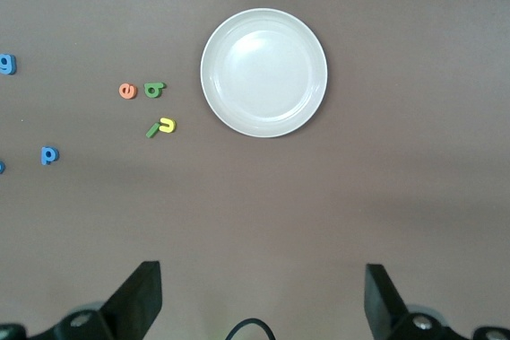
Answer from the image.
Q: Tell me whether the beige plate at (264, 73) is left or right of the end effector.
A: left
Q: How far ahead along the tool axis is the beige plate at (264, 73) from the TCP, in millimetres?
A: 415
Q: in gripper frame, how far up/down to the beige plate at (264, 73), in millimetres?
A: up 129
